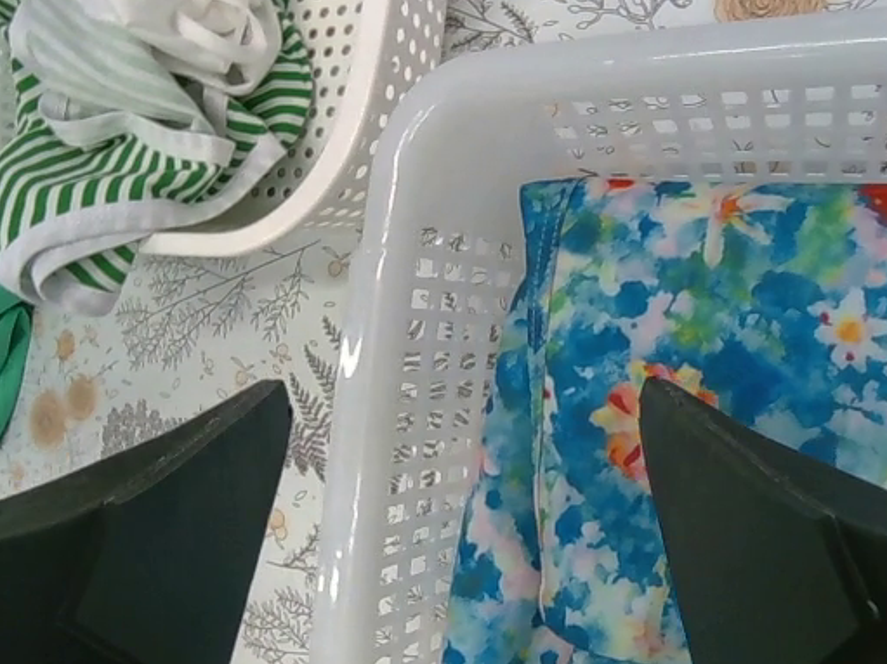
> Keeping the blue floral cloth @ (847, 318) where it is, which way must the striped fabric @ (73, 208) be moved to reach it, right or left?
Right
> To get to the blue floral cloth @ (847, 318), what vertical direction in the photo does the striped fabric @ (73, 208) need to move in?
Down
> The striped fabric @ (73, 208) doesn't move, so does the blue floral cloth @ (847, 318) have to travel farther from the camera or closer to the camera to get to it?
Farther
